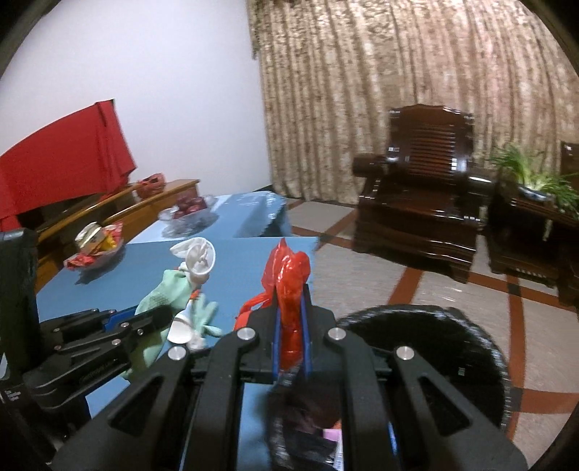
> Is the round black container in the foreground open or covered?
The round black container is open at the top.
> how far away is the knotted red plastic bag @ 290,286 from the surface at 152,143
2.1 m
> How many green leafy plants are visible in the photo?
There is one green leafy plant visible.
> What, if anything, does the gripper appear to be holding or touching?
A crumpled red plastic bag
